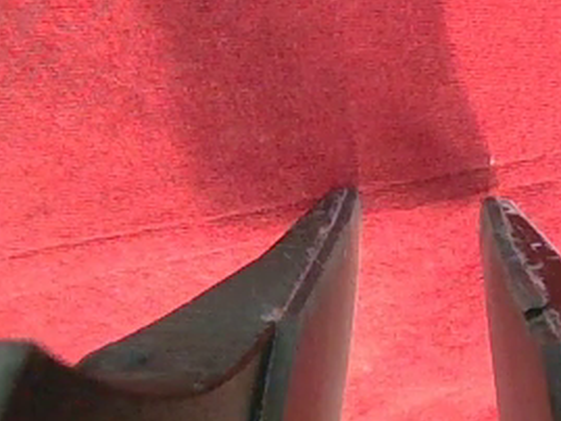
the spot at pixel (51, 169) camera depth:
14.8 centimetres
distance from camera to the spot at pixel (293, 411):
8.8 centimetres
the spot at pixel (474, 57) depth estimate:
13.1 centimetres
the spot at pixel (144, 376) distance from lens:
7.3 centimetres
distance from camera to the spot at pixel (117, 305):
17.2 centimetres
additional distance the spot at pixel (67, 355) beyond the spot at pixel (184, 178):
3.3 centimetres
